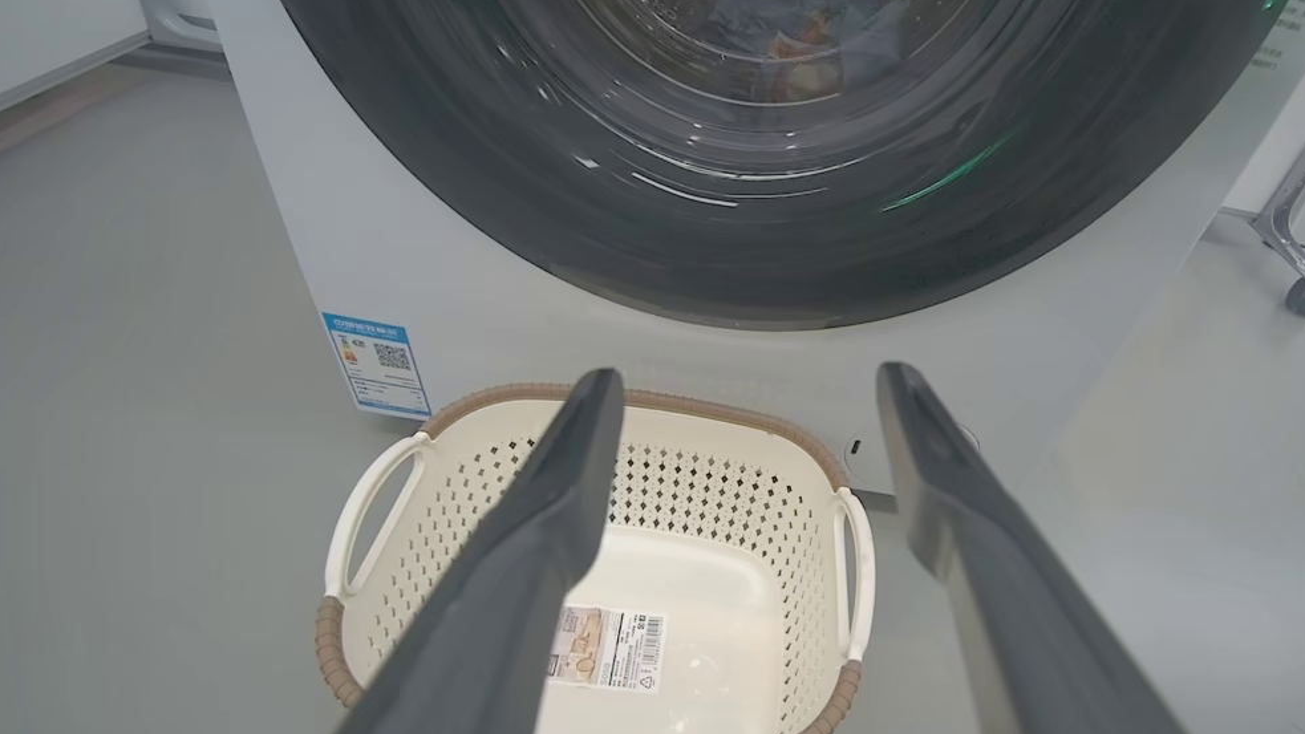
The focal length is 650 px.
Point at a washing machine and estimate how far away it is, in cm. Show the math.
Location: (641, 121)
Opposite edges: (259, 148), (1252, 148)
Span in the image = 1252 - 259 = 993 px
Actual span ≈ 58.4 cm
Depth = focal length × actual span / span in the image = 650 × 58.4 / 993 = 38.2 cm
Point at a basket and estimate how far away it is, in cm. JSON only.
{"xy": [713, 609], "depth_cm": 49.0}
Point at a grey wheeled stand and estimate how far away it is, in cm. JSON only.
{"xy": [1273, 220], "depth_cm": 103.1}
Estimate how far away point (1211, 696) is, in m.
0.496
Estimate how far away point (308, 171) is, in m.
0.410
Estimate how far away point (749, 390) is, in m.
0.489
